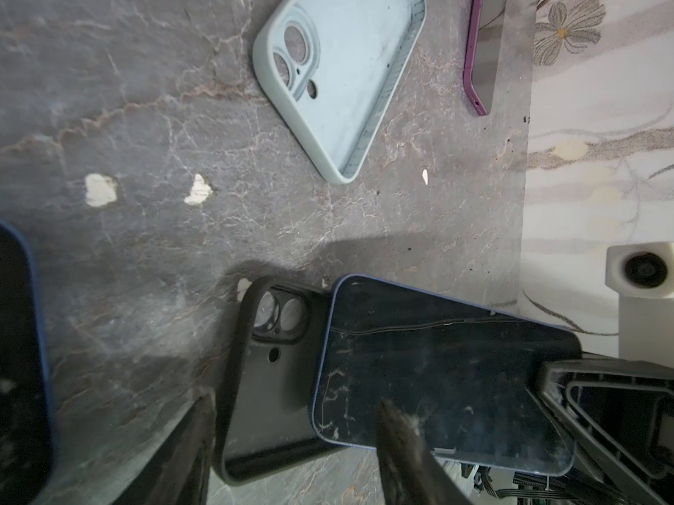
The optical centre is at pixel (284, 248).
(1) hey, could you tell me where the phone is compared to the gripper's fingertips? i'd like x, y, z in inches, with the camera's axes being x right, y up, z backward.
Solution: (2.8, -0.2, -1.7)
